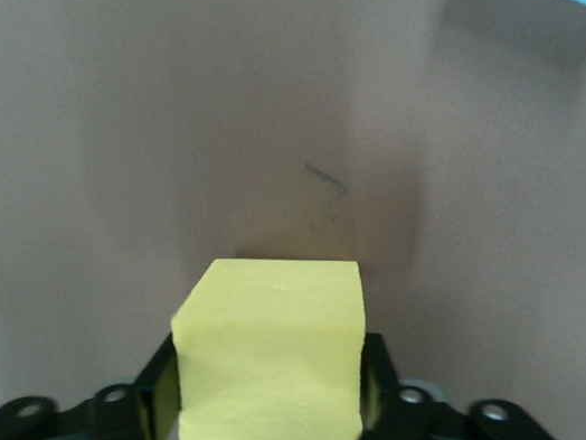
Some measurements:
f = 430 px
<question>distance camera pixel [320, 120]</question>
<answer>Maybe 176 mm.</answer>
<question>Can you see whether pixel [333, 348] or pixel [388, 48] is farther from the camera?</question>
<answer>Pixel [388, 48] is further away.</answer>
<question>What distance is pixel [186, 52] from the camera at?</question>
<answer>It's about 179 mm away.</answer>
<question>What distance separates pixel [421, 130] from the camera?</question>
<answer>About 170 mm from the camera.</answer>
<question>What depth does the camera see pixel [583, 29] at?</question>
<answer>152 mm, roughly.</answer>
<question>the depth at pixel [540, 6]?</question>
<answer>Pixel [540, 6] sits about 153 mm away.</answer>
